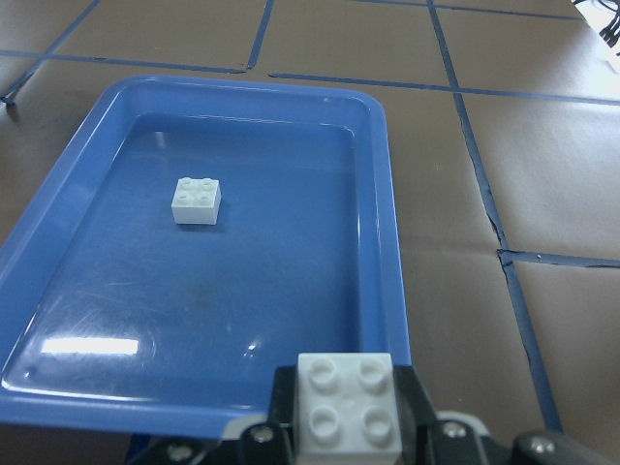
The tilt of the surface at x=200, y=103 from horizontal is 74°.
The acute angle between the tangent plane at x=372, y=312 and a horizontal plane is 73°.
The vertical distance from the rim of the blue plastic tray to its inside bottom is 33 millimetres.
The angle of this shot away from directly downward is 42°.
